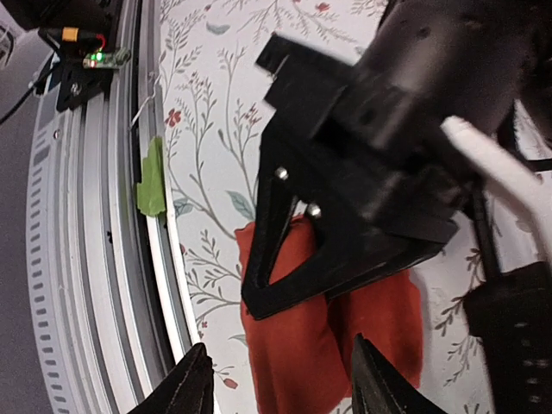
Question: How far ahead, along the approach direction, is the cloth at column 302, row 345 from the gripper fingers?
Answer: around 0.014 metres

